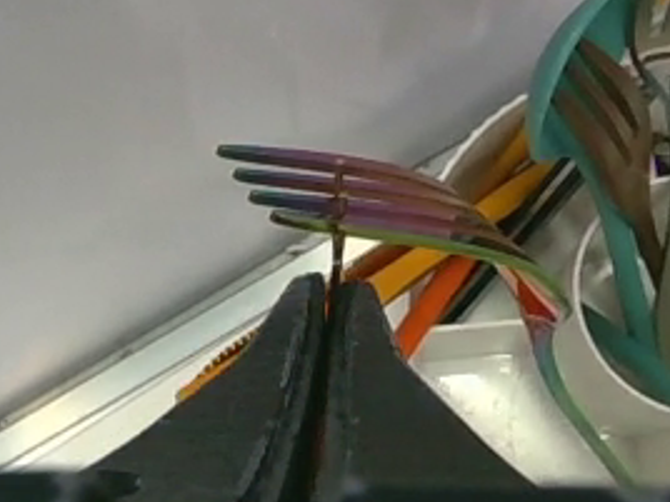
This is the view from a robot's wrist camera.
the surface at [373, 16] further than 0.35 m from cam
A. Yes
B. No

B

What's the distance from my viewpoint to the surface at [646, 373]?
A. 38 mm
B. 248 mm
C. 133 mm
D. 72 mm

B

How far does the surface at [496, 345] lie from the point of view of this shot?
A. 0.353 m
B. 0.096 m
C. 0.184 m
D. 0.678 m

A

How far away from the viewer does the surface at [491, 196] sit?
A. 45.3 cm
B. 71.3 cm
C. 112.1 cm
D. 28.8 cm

D

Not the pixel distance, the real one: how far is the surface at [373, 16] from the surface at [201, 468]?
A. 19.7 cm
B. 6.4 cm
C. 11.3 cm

A

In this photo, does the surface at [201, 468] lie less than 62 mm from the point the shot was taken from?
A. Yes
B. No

B

